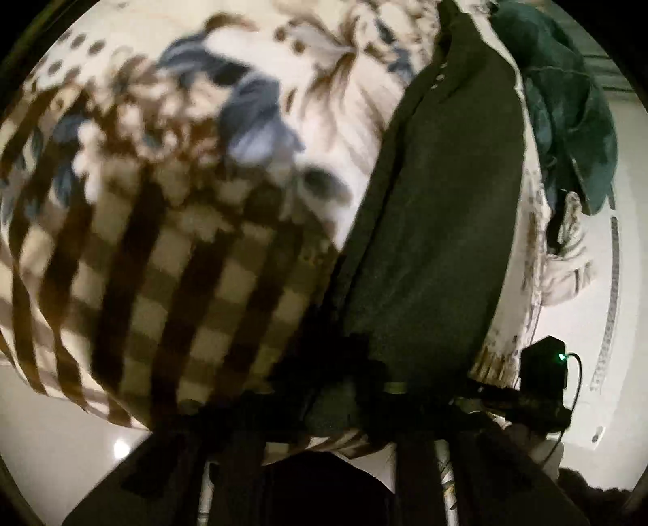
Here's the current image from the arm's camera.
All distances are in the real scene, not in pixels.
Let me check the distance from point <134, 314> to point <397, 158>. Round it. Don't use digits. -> sixteen centimetres
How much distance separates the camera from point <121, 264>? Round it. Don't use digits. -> eight centimetres
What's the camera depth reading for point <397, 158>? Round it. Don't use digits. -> thirteen centimetres
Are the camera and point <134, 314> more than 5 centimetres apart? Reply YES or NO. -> YES
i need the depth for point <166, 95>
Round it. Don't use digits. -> eight centimetres
